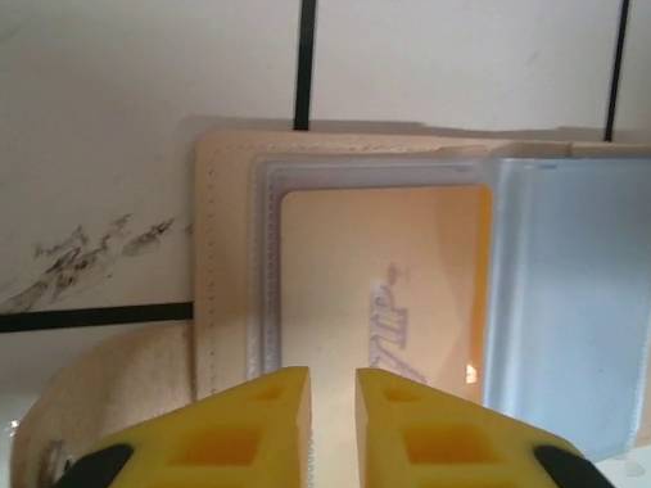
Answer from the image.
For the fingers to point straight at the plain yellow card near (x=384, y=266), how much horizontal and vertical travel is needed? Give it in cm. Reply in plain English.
1.2 centimetres right and 0.5 centimetres up to line up with the plain yellow card.
